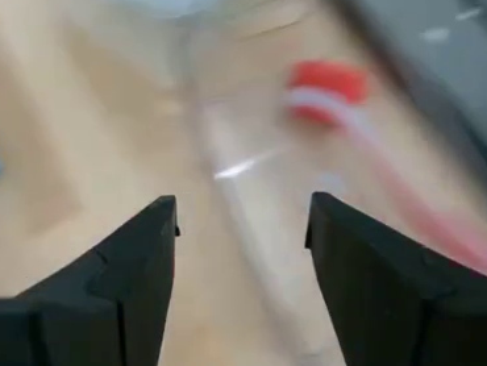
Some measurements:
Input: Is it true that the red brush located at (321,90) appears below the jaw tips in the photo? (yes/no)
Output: no
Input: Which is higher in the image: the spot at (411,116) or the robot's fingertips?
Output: the spot at (411,116)
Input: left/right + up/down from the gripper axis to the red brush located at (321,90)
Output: right 9.2 centimeters and down 3.2 centimeters
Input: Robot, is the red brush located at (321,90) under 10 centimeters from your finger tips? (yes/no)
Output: no
